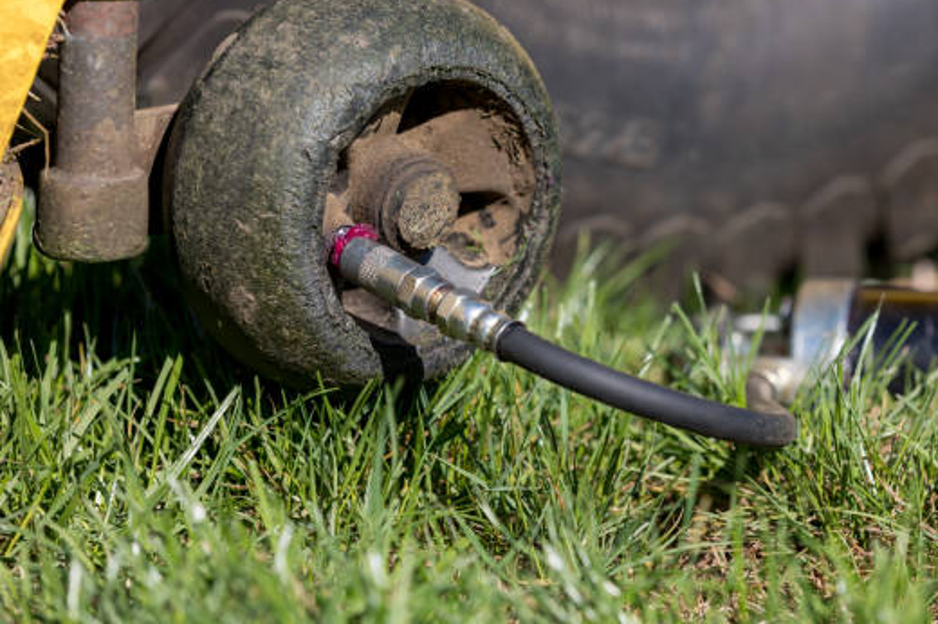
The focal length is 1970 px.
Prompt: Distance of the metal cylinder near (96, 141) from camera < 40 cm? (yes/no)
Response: No.

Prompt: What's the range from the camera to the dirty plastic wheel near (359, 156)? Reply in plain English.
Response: The dirty plastic wheel near (359, 156) sits about 70.3 cm away.

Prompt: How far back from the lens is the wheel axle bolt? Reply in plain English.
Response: It's 69.7 cm away.

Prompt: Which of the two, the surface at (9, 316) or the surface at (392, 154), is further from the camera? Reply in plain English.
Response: The surface at (9, 316) is further away.

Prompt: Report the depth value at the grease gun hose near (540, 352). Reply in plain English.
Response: Roughly 68.5 cm.

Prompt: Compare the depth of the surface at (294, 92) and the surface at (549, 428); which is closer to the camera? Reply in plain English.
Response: The surface at (294, 92) is closer to the camera.

